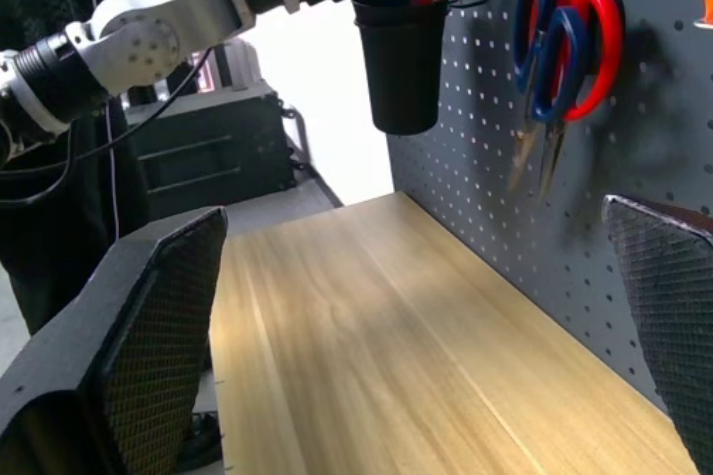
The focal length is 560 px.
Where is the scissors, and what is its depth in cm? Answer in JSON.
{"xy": [560, 16], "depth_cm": 30.7}
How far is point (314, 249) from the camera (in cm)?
68.3
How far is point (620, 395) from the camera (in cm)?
39.2
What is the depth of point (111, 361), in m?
0.061
